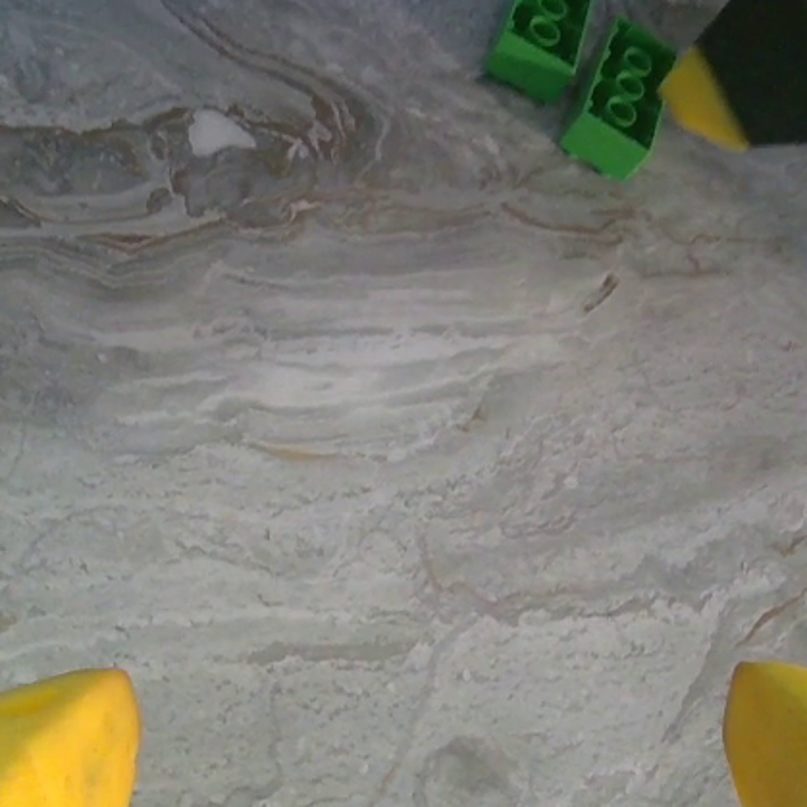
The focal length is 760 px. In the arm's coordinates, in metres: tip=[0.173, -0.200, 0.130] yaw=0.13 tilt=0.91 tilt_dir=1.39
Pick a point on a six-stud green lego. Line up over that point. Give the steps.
Six-stud green lego: pixel (611, 133)
Going straight down, the gripper lands at: (263, 729)
Error right in the picture ≈ 0.111 m
Error up in the picture ≈ 0.210 m
Picture right, in the arm's axes = (cos(yaw), sin(yaw)) = (cos(0.13), sin(0.13)) = (0.992, 0.130)
Picture up, in the arm's axes = (-sin(yaw), cos(yaw)) = (-0.130, 0.992)
Move = error right * picture right + error up * picture up = 0.111 * (0.992, 0.130) + 0.210 * (-0.130, 0.992) = (0.083, 0.223) m
New position = tip + move = (0.173, -0.200) + (0.083, 0.223) = (0.256, 0.023) m
Distance to move = sqrt(0.083^2 + 0.223^2) = 0.238 m
Lined up before moving (within 0.02 m)? 0.238 >= 0.02, so no
